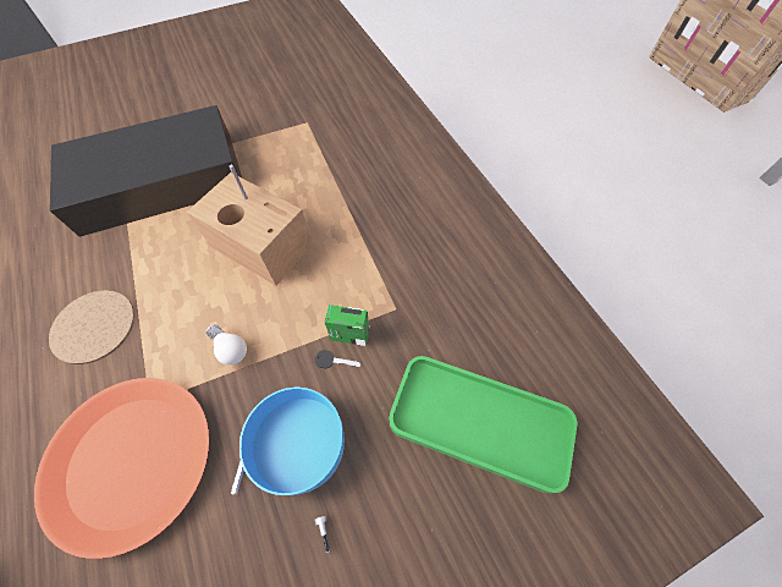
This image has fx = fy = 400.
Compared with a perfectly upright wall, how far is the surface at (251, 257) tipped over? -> 0°
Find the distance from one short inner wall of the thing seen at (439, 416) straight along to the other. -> 18.5 cm
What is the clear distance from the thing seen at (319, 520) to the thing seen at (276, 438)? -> 2.5 cm
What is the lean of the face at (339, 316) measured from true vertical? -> 89°
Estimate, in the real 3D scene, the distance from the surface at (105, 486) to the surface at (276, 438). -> 17.9 cm
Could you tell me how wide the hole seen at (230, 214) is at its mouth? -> 3.4 cm
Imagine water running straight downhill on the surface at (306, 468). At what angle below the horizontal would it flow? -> 0°
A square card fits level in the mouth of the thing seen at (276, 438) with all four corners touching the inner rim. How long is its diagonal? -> 10.0 cm
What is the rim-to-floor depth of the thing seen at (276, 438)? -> 3.4 cm
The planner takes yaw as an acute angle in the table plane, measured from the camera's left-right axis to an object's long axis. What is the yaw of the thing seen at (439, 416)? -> 20°
